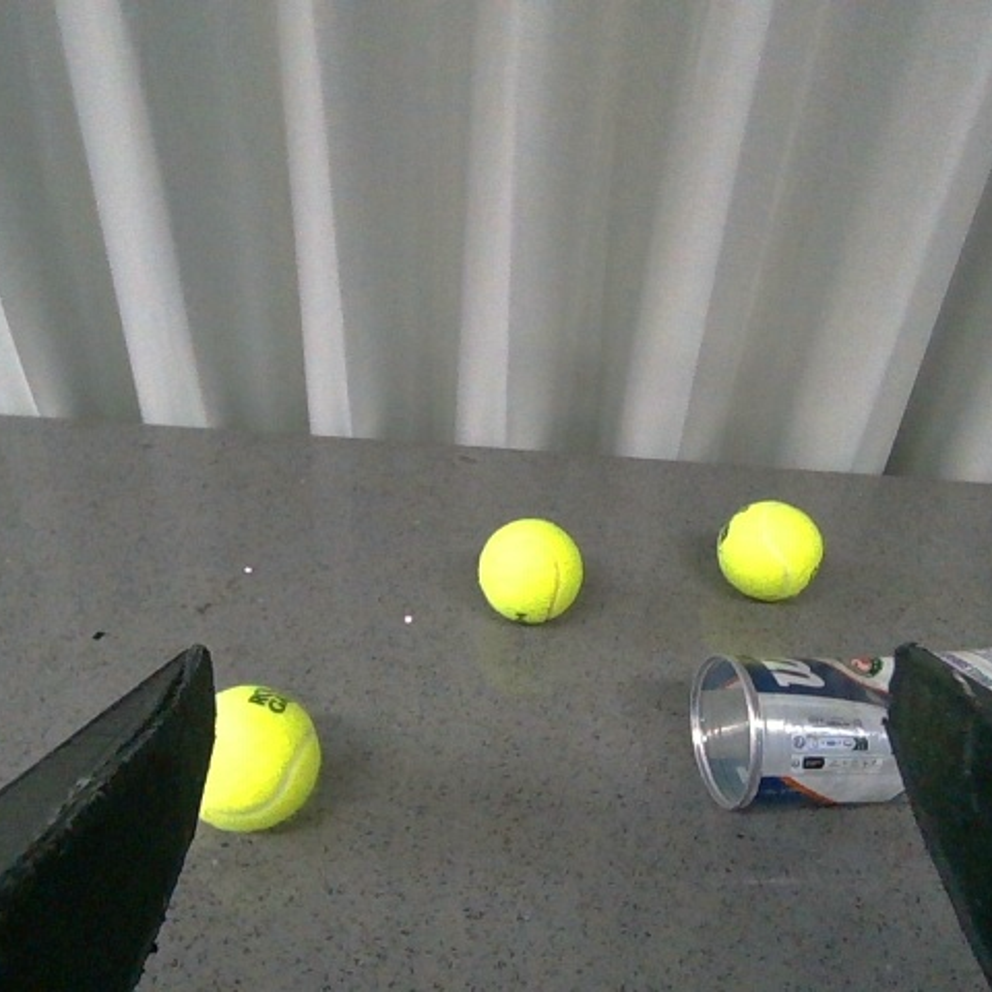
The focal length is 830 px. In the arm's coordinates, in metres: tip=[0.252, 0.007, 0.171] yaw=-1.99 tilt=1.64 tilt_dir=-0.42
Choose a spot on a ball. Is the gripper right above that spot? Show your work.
Ball: at (532, 567)
Where the gripper would land: below the image
Gap right in the image: about 0.038 m
Gap up in the image: about 0.357 m
Image right, in the arm's axes = (cos(yaw), sin(yaw)) = (cos(-1.99), sin(-1.99)) = (-0.407, -0.913)
Image up, in the arm's axes = (-sin(yaw), cos(yaw)) = (0.913, -0.407)
Move = gap right * image right + gap up * image up = 0.038 * (-0.407, -0.913) + 0.357 * (0.913, -0.407) = (0.310, -0.180) m
New position = tip + move = (0.252, 0.007) + (0.310, -0.180) = (0.562, -0.173) m
Length of the move = sqrt(0.310^2 + (-0.180)^2) = 0.358 m
Lined up (within 0.02 m)? 0.358 >= 0.02, so no
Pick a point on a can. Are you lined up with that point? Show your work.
Can: at (788, 728)
Where the gripper would land: below the image
Gap right in the image: about 0.151 m
Gap up in the image: about 0.223 m
Image right, in the arm's axes = (cos(yaw), sin(yaw)) = (cos(-1.99), sin(-1.99)) = (-0.407, -0.913)
Image up, in the arm's axes = (-sin(yaw), cos(yaw)) = (0.913, -0.407)
Move = gap right * image right + gap up * image up = 0.151 * (-0.407, -0.913) + 0.223 * (0.913, -0.407) = (0.142, -0.229) m
New position = tip + move = (0.252, 0.007) + (0.142, -0.229) = (0.394, -0.222) m
Length of the move = sqrt(0.142^2 + (-0.229)^2) = 0.269 m
Lined up (within 0.02 m)? 0.269 >= 0.02, so no
